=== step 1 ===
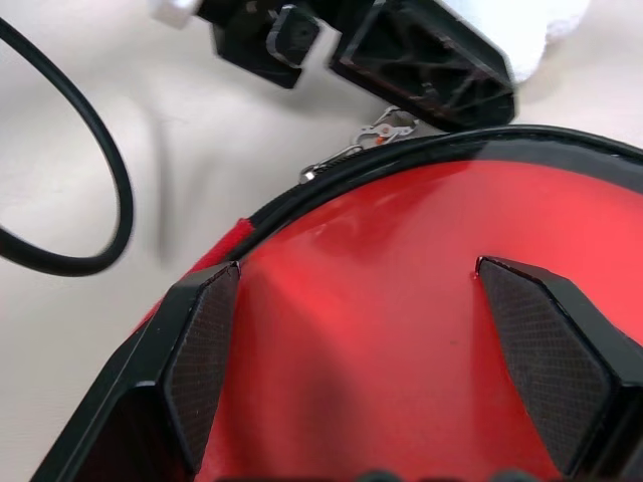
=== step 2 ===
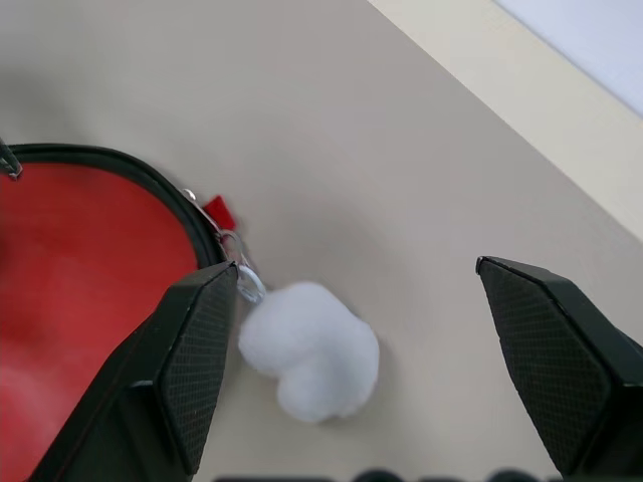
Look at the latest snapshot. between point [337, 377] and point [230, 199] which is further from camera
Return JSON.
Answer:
{"estimate": "point [230, 199]"}
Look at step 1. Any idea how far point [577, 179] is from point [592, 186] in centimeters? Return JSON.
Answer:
{"estimate_cm": 0.4}
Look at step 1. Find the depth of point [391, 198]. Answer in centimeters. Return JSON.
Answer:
{"estimate_cm": 11.6}
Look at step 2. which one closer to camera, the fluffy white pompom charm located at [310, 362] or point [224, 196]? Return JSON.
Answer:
{"estimate": "fluffy white pompom charm located at [310, 362]"}
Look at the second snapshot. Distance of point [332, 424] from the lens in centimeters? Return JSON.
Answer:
{"estimate_cm": 19.4}
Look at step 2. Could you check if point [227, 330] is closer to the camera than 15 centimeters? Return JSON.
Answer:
{"estimate": true}
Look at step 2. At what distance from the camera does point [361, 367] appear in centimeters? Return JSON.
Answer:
{"estimate_cm": 20.4}
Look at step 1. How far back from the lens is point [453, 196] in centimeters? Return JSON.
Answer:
{"estimate_cm": 11.7}
